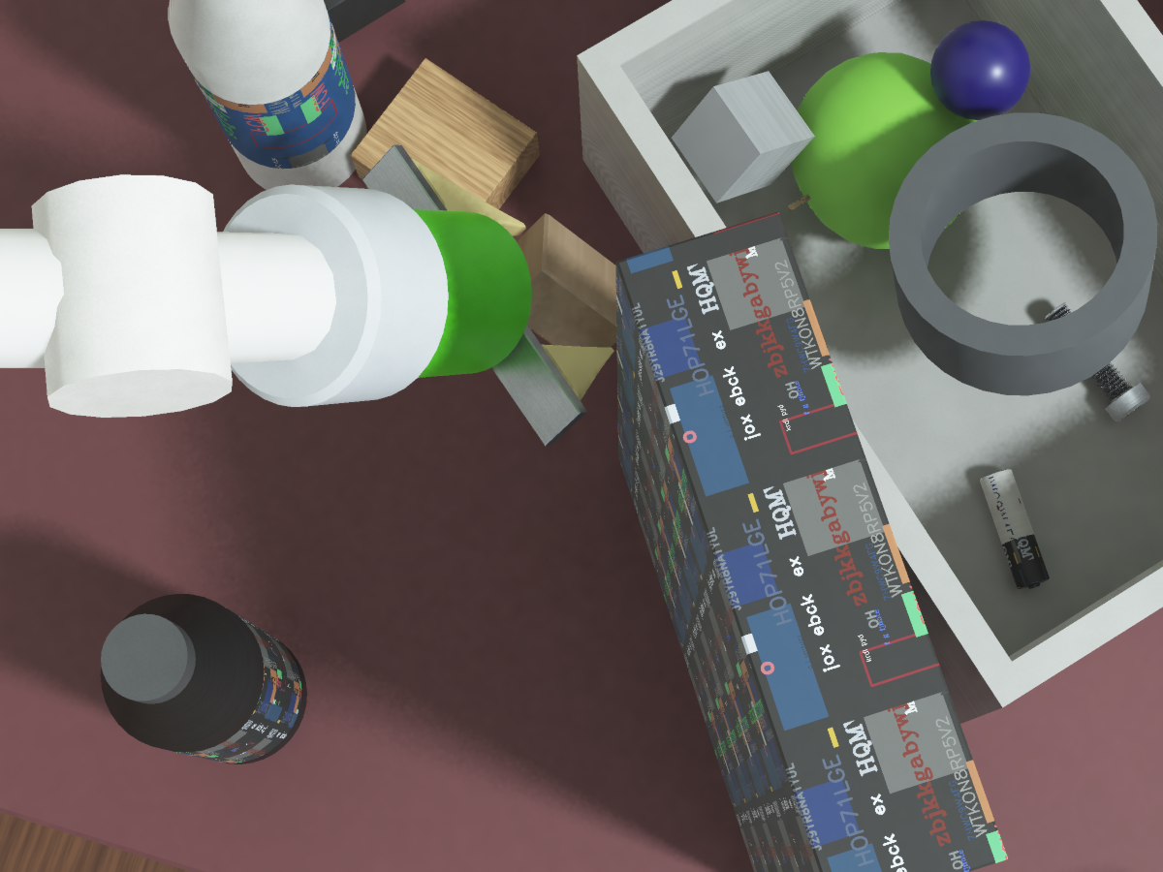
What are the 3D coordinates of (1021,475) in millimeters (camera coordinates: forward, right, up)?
(863, 192, -17)

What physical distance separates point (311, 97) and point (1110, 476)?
377 millimetres

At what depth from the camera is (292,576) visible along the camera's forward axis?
2.832 ft

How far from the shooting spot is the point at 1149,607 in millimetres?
733

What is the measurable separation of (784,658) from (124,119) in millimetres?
487

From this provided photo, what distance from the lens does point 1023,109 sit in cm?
89.7

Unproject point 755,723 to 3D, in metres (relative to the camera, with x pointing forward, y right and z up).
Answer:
(0.601, 0.053, -0.087)

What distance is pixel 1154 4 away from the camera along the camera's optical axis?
910mm

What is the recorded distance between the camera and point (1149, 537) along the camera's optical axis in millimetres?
856

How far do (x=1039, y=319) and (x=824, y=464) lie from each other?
1.119ft

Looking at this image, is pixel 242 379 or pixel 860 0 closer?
pixel 242 379

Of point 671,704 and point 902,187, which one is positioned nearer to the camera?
point 902,187

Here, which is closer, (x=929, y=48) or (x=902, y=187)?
(x=902, y=187)

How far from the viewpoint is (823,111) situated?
82.4 cm

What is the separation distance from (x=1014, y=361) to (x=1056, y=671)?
0.12m

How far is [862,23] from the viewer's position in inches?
35.72

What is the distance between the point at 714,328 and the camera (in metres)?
0.58
